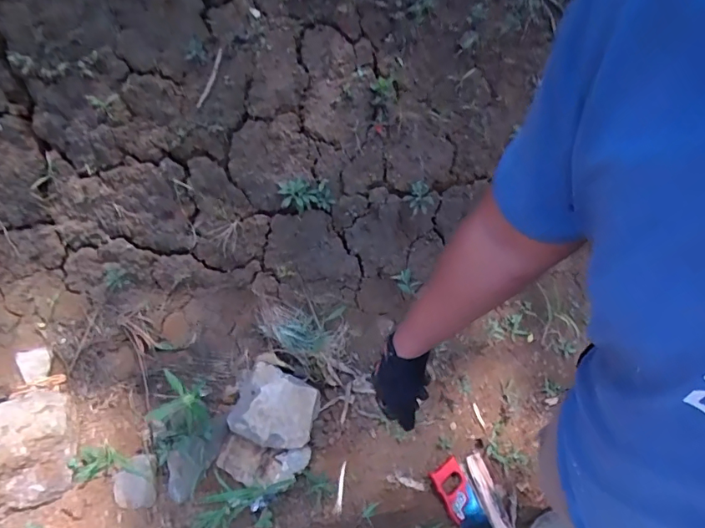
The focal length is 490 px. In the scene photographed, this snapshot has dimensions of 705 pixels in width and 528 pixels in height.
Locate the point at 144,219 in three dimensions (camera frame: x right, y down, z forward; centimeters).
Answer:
(-54.9, -11.8, 129.8)

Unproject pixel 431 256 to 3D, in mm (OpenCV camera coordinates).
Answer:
(227, -20, 1408)

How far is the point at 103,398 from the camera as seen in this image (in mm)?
1347

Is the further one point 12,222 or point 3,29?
point 12,222

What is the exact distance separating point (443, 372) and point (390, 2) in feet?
3.27

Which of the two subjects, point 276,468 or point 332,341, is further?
point 332,341

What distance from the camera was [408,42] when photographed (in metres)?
1.28

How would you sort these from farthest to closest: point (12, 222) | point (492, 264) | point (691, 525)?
point (12, 222) → point (492, 264) → point (691, 525)

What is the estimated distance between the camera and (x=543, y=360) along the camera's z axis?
1.48 meters

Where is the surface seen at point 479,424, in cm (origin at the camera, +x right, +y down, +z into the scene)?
(35.1, 44.6, 136.0)

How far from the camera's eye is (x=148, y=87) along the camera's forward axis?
1208mm

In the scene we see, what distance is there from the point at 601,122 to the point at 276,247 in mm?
1126

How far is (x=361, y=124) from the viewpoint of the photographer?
4.139 ft

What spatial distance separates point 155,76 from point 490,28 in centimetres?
86.4

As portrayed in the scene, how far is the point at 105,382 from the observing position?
1357mm

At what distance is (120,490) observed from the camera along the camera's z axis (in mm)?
1197

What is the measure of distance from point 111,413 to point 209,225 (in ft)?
1.91

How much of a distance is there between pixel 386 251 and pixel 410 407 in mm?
726

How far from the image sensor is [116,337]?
1370 millimetres

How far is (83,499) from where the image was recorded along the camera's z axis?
47.38 inches

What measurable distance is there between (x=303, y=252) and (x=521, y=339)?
706 mm

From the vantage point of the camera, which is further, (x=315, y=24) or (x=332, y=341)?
(x=332, y=341)

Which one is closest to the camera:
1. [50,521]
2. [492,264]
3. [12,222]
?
[492,264]
